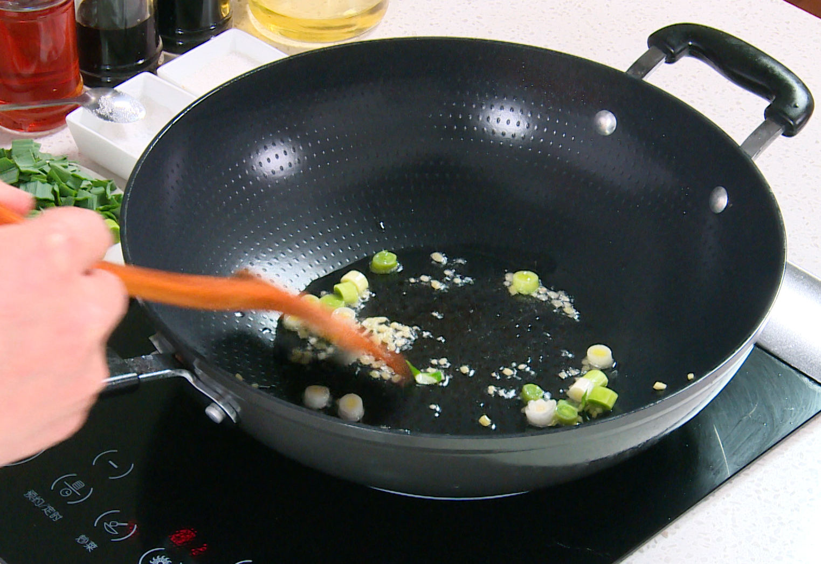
The depth at the black nonstick wok located at (482, 206) is 69.6 cm.
The camera sees the wok side handle loop at a depth of 63.5 cm.
Looking at pixel (546, 5) and pixel (481, 223), the one further back is pixel (546, 5).
From the look of it, pixel (99, 19) is 69.3 cm from the camera.
Along the camera's viewing axis, pixel (463, 72) is 69.2 cm out.
Pixel (481, 223) and the black nonstick wok located at (482, 206) are 1.0 cm apart.
